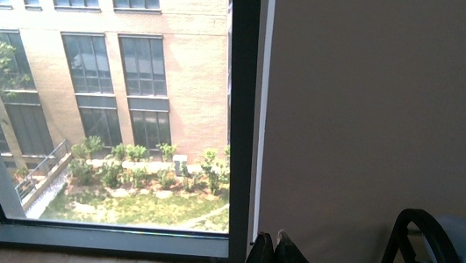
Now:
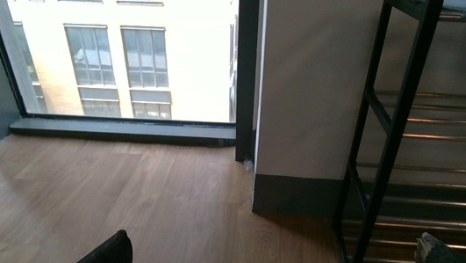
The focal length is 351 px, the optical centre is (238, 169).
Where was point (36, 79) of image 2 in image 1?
[33, 87]
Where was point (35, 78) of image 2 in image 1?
[32, 86]
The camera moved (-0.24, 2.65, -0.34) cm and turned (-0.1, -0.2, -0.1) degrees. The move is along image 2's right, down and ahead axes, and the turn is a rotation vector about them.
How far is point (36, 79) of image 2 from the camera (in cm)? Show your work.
Match in image 1: (33, 87)
Lens distortion: small
With the camera's turn undone = (33, 87) rotated by (0.1, 0.2, 0.1) degrees = (35, 86)
Shift in y = 86 − 79 = 7 px, too small to triangulate
Depth by eye ≈ 127.2 cm
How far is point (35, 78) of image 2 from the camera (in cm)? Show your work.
Match in image 1: (32, 86)
Lens distortion: small
With the camera's turn undone = (32, 86) rotated by (0.1, 0.2, 0.1) degrees = (34, 85)
Shift in y = 85 − 78 = 7 px, too small to triangulate
Depth by eye ≈ 127.2 cm
